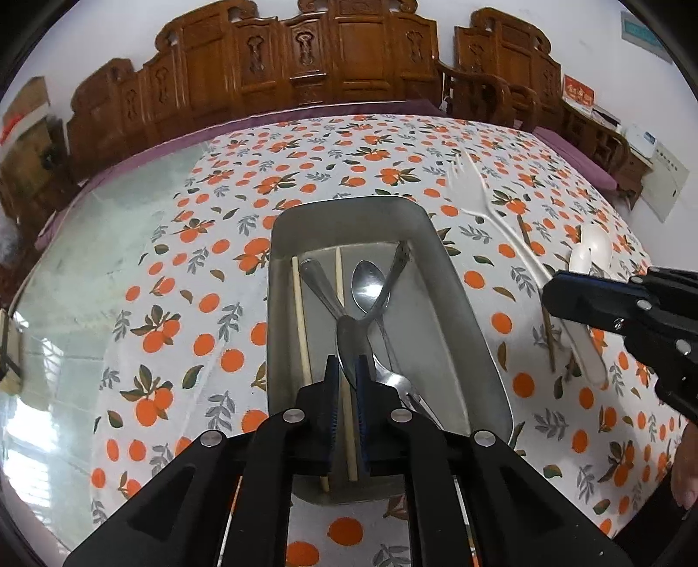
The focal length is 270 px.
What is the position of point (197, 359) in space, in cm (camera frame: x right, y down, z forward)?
(-12.4, 5.1, 19.1)

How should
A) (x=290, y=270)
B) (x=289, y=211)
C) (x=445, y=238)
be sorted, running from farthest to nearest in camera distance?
1. (x=445, y=238)
2. (x=290, y=270)
3. (x=289, y=211)

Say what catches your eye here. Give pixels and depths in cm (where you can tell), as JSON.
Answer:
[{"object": "metal tray", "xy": [449, 279], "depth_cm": 17.6}, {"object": "white plastic fork", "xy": [475, 192]}, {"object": "metal spoon", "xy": [352, 344], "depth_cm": 19.0}]

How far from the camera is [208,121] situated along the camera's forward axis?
0.918 m

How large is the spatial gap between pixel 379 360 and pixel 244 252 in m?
0.173

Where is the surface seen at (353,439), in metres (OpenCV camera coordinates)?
(0.003, 0.092, 0.155)

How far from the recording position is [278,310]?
0.592ft

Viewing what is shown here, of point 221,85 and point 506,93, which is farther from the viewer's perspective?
point 221,85

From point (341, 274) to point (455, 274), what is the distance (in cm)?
10.0

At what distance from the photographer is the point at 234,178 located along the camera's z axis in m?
0.354

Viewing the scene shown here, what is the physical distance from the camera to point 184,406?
0.547 feet

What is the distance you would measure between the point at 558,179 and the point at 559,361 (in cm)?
41.4

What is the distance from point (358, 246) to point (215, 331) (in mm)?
151

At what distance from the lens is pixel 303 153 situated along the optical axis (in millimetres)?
388

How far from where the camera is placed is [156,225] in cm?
30.6

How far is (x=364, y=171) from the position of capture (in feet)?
1.127

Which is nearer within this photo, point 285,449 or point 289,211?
point 285,449

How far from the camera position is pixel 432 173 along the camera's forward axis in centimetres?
34.0
